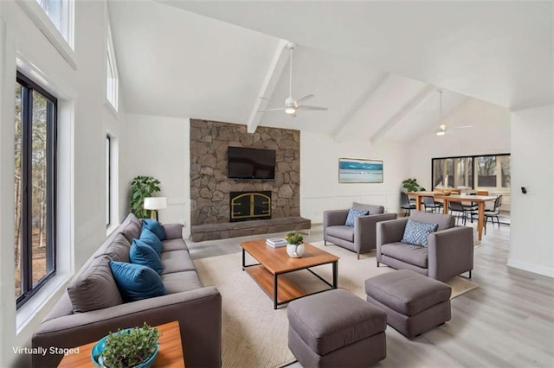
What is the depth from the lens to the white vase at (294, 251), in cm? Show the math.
Opposite edges: (286, 250), (304, 250)
Physical span parallel to the image plane: about 22.3 cm
Span in pixels = 304 - 286 = 18 px
Focal length: about 240 px
Depth = focal length * physical span / span in pixels = 240 * 22.3 / 18 = 297.3 cm
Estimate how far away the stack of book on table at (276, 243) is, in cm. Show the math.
Opposite edges: (266, 243), (286, 241)
Physical span parallel to the image plane: about 29.7 cm
Span in pixels = sqrt((286 - 266)^2 + (243 - 241)^2) = 20 px
Depth = focal length * physical span / span in pixels = 240 * 29.7 / 20 = 356.4 cm
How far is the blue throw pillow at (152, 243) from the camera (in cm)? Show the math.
Opposite edges: (140, 232), (163, 250)
Physical span parallel to the image plane: about 35.3 cm
Span in pixels = sqrt((163 - 140)^2 + (250 - 232)^2) = 29 px
Depth = focal length * physical span / span in pixels = 240 * 35.3 / 29 = 292.1 cm
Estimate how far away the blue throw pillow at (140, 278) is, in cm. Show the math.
Opposite edges: (109, 262), (165, 293)
Physical span parallel to the image plane: about 44.0 cm
Span in pixels = sqrt((165 - 109)^2 + (293 - 262)^2) = 64 px
Depth = focal length * physical span / span in pixels = 240 * 44.0 / 64 = 165.0 cm
